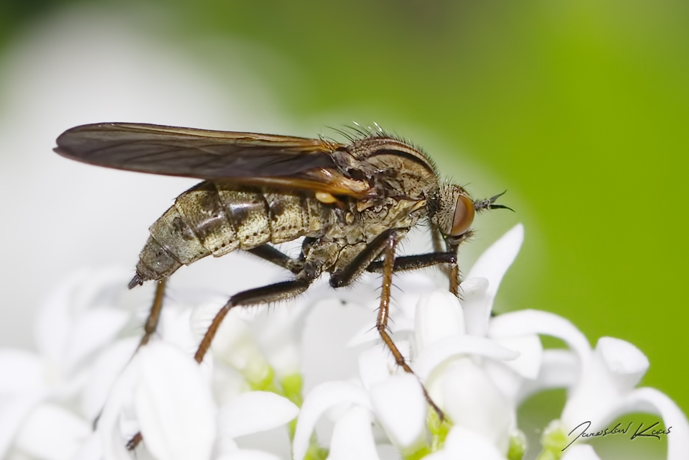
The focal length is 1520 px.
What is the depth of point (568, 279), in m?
0.061
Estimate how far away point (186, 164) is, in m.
0.045
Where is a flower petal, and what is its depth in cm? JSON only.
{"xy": [457, 350], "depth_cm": 3.9}
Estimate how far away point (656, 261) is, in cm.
5.9
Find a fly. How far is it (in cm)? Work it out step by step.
Location: (288, 209)
Opposite edges: (58, 152), (471, 234)
Size in pixels = √((471 - 58)² + (234 - 152)²) = 421 px
Real size ≈ 1.3 cm
Depth = focal length · real size / size in pixels = 1520 · 1.3 / 421 = 4.7 cm
